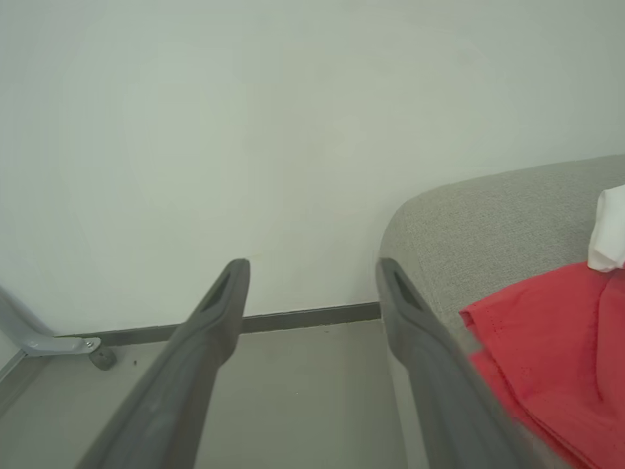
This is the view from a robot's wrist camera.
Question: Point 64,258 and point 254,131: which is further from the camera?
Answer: Point 64,258.

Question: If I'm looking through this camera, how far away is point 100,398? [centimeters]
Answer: 67.5 cm.

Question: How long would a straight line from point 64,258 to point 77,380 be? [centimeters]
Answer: 30.4 cm.

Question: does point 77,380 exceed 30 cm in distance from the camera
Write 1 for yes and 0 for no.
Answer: 1

